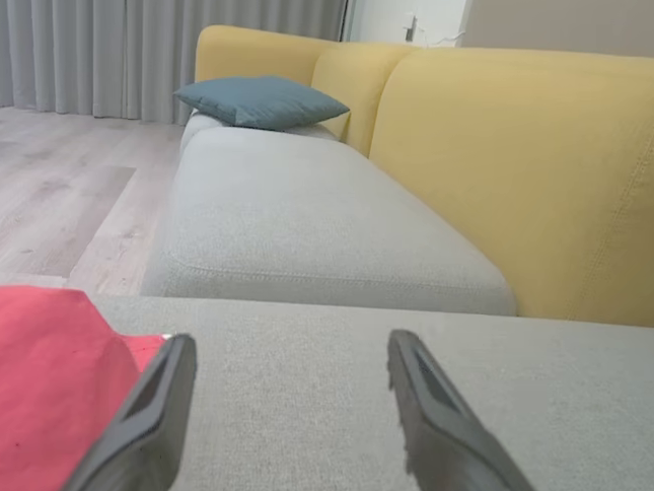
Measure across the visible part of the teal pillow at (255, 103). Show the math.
Real size ≈ 57.9 cm
Edge pixels: (186, 103), (343, 103)
Size in pixels = 343 - 186 = 157 px
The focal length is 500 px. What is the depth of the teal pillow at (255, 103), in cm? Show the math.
Distance from the camera = focal length * real size / size in pixels = 500 * 57.9 / 157 = 184.4 cm
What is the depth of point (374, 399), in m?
0.374
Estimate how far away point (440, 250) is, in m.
0.804
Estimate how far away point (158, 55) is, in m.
3.424
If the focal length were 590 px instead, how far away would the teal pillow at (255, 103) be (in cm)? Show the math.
Distance from the camera = focal length * real size / size in pixels = 590 * 57.9 / 157 = 217.6 cm
